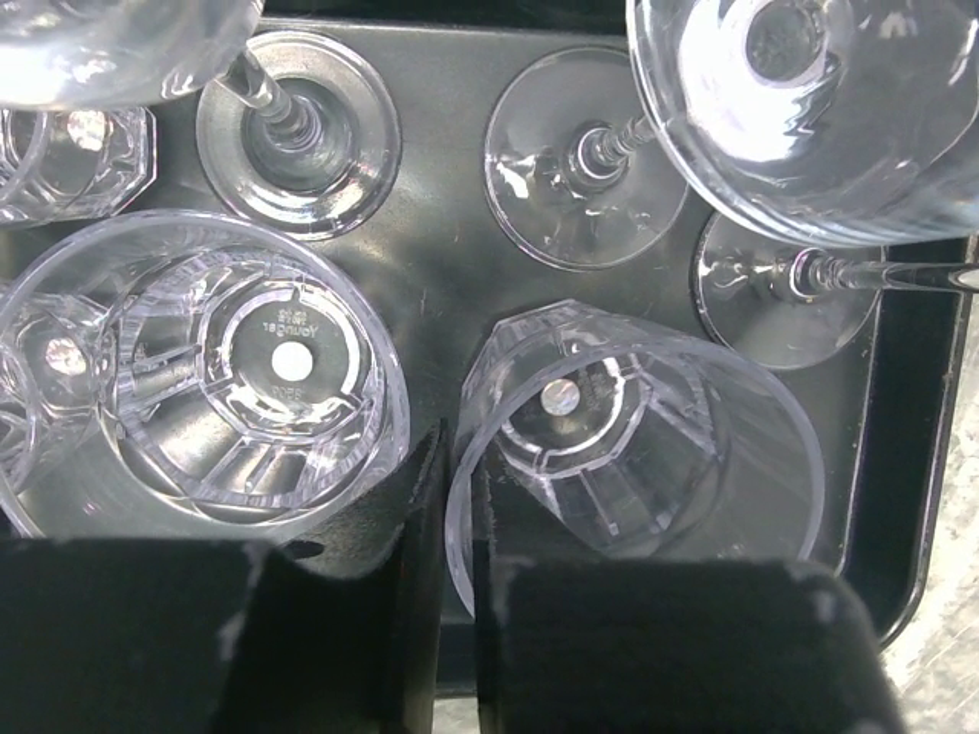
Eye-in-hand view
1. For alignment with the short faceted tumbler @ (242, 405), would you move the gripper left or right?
left
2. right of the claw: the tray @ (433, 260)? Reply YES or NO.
NO
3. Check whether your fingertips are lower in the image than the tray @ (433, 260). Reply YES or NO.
YES
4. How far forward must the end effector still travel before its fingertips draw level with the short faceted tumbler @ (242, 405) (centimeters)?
2.8
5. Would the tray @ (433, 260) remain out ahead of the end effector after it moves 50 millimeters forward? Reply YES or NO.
YES
